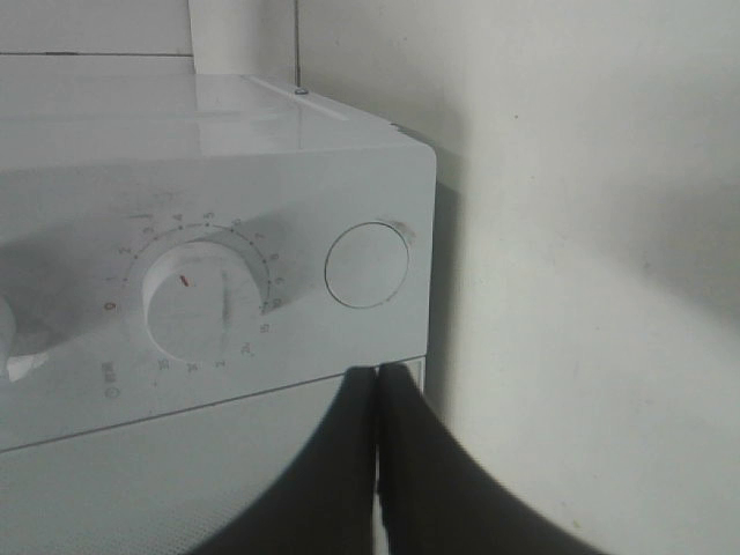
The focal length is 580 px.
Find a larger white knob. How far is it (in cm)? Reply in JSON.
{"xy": [201, 294], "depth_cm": 18.3}
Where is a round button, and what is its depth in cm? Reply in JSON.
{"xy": [368, 257], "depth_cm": 21.8}
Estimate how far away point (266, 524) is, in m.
0.064
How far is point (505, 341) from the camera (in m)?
0.214
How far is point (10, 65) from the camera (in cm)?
74.7
